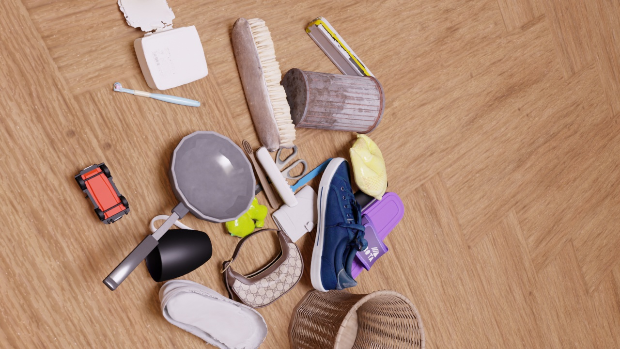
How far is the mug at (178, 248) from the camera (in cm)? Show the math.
Edges: (204, 231), (156, 281)
Physical size parallel to the image plane ~ 12.4 cm
Apparent size = sqrt((204 - 156)**2 + (281 - 231)**2) = 69 px
Focal length ~ 440 px
Distance from the camera = focal length * physical size / apparent size = 440 * 12.4 / 69 = 79.1 cm
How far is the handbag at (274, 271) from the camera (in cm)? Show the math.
Edges: (228, 295), (297, 246)
Physical size parallel to the image plane ~ 16.7 cm
Apparent size = sqrt((297 - 228)**2 + (295 - 246)**2) = 85 px
Distance from the camera = focal length * physical size / apparent size = 440 * 16.7 / 85 = 86.4 cm
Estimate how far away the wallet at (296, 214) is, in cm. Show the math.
Edges: (277, 227), (316, 193)
Physical size parallel to the image plane ~ 11.0 cm
Apparent size = sqrt((316 - 277)**2 + (227 - 193)**2) = 52 px
Distance from the camera = focal length * physical size / apparent size = 440 * 11.0 / 52 = 93.1 cm
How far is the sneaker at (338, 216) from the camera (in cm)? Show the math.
Edges: (343, 158), (331, 290)
Physical size parallel to the image plane ~ 27.8 cm
Apparent size = sqrt((343 - 331)**2 + (290 - 158)**2) = 133 px
Distance from the camera = focal length * physical size / apparent size = 440 * 27.8 / 133 = 92.0 cm
